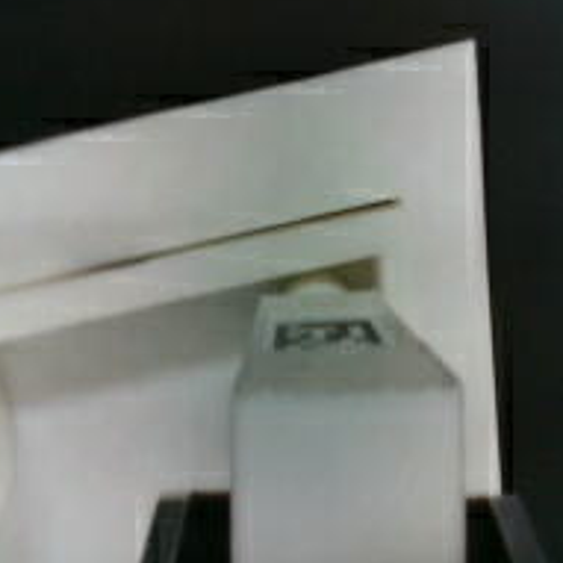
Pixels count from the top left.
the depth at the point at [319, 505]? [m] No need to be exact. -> 0.06 m from the camera.
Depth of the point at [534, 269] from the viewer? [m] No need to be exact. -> Estimated at 0.14 m.
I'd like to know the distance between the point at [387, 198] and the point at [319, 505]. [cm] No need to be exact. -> Straight line: 7 cm.
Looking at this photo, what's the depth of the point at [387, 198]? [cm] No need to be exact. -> About 12 cm from the camera.
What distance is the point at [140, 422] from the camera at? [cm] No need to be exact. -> About 16 cm from the camera.
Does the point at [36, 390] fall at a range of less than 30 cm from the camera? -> yes
